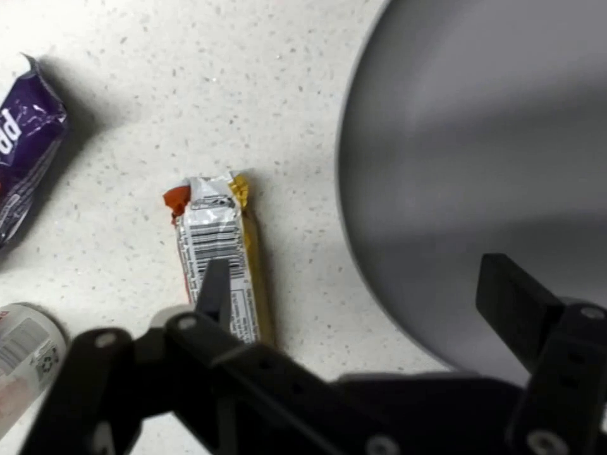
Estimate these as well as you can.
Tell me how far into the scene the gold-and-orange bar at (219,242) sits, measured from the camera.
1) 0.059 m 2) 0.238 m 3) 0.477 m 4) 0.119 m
2)
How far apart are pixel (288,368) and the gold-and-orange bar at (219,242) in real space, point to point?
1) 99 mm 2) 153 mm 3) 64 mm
2)
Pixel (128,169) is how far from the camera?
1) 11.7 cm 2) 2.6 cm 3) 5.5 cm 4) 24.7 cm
4)
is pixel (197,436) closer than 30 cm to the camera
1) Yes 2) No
1)
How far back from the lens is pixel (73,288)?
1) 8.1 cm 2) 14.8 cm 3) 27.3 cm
3)
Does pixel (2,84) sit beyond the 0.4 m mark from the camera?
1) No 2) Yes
1)
